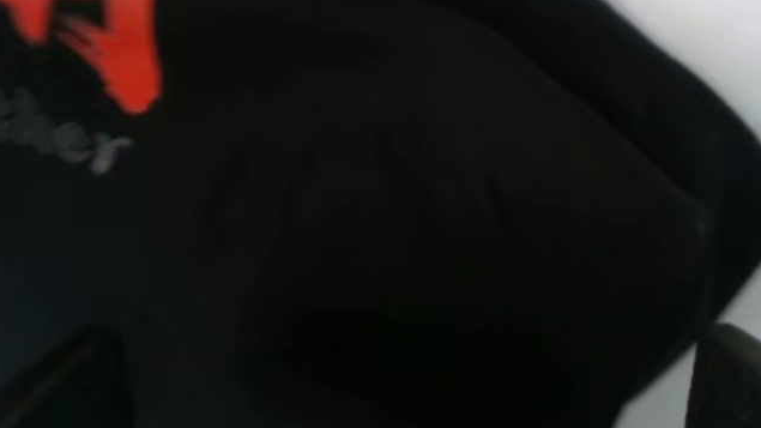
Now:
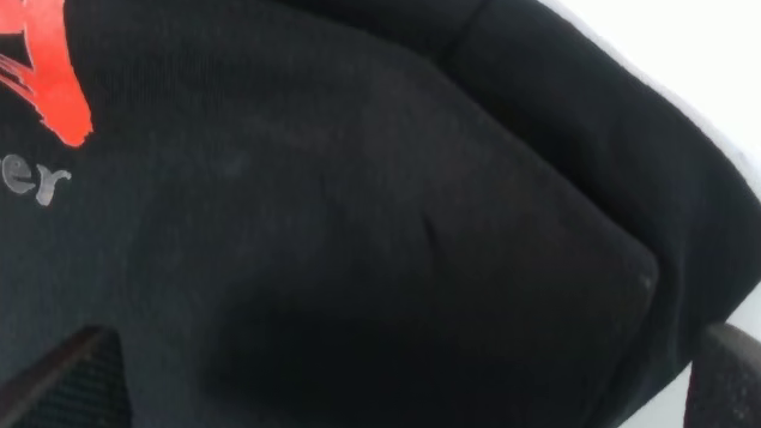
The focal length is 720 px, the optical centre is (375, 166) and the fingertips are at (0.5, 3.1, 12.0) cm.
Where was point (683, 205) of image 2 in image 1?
[711, 169]
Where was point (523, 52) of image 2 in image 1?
[562, 30]
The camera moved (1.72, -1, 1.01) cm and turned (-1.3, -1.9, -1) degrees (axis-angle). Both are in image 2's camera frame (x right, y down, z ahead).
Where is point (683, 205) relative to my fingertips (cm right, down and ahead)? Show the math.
In image 1: (711, 169)
Lens distortion: small
With the camera's turn undone = (711, 169) rotated by (1.3, 1.9, 1) degrees = (741, 159)
Disparity in x = 741 - 683 = 58 px
Pixels from centre = 741 - 375 = 366 px
Depth = (focal length · move right - pixels from centre · move ahead) / disparity = (720 · 1.72 - 366 · 1.01) / 58 = (1238.4 - 369.66) / 58 = 868.74 / 58 = 15.0 cm
Right of the camera = (x - centre x) · depth / focal length = (683 - 375) · 15.0 / 720 = 6.4 cm
Down from the camera = (y - centre y) · depth / focal length = (205 - 166) · 15.0 / 720 = 0.8 cm
From the fingertips = (right, down, depth) - fingertips = (6.4, 0.8, 15.0) - (0.5, 3.1, 12.0) = (5.9, -2.3, 3.0) cm
Would closing now pinch that exact spot? no
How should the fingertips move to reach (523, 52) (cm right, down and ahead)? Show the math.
In image 1: (562, 30)
Lens distortion: small
With the camera's turn undone = (562, 30) rotated by (1.3, 1.9, 1) degrees = (591, 15)
Disparity in x = 591 - 523 = 68 px
Pixels from centre = 591 - 375 = 216 px
Depth = (focal length · move right - pixels from centre · move ahead) / disparity = (720 · 1.72 - 216 · 1.01) / 68 = (1238.4 - 218.16) / 68 = 1020.24 / 68 = 15.0 cm
Right of the camera = (x - centre x) · depth / focal length = (523 - 375) · 15.0 / 720 = 3.1 cm
Down from the camera = (y - centre y) · depth / focal length = (52 - 166) · 15.0 / 720 = -2.4 cm
From the fingertips = (right, down, depth) - fingertips = (3.1, -2.4, 15.0) - (0.5, 3.1, 12.0) = (2.6, -5.5, 3.0) cm
Would closing now pinch that exact spot? no
